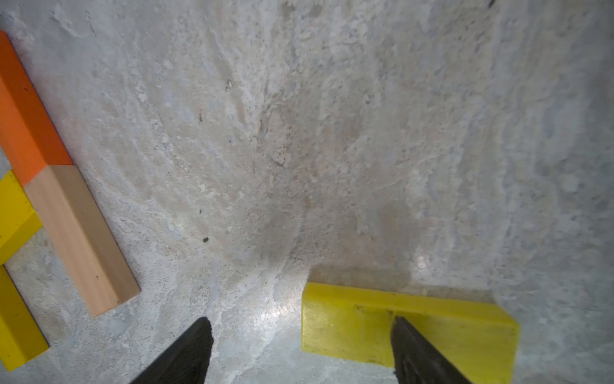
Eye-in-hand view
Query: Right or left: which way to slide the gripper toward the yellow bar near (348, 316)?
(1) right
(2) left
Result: 1
